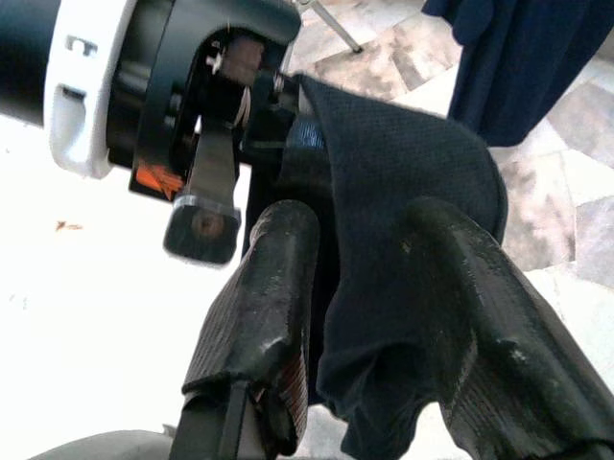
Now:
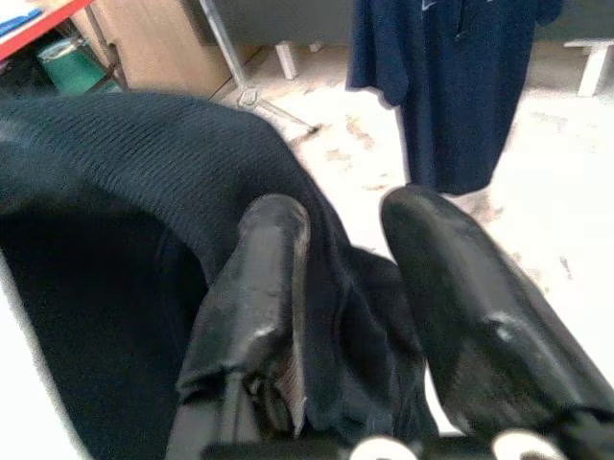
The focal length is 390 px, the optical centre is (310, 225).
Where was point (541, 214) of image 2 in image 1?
[571, 188]
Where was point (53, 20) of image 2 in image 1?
out of view
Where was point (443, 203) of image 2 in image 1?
on the gripper
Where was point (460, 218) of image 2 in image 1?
on the gripper
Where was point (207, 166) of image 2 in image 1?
moved
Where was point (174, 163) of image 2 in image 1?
moved
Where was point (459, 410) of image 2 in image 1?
on the gripper
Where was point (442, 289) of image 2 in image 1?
on the gripper
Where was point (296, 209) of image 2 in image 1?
on the gripper
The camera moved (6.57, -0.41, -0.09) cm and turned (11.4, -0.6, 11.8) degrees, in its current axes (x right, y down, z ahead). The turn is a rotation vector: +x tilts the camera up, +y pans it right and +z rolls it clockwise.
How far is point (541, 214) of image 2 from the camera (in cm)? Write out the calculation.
In image 1: (571, 188)
Lens distortion: small
Corrected for the turn = (571, 188) rotated by (-11.4, 0.6, -11.8) degrees = (568, 212)
Parallax in x = 568 - 541 = 27 px
Pixels from centre = 568 - 310 = 258 px
Depth = (focal length × move right - pixels from centre × move ahead) / parallax = (390 × 6.57 - 258 × (-0.09)) / 27 = (2562.3 - (-23.22)) / 27 = 2585.52 / 27 = 95.8 cm
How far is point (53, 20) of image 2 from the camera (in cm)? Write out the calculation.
In image 1: out of view, so can't triangulate
Depth by eye ≈ 75.1 cm
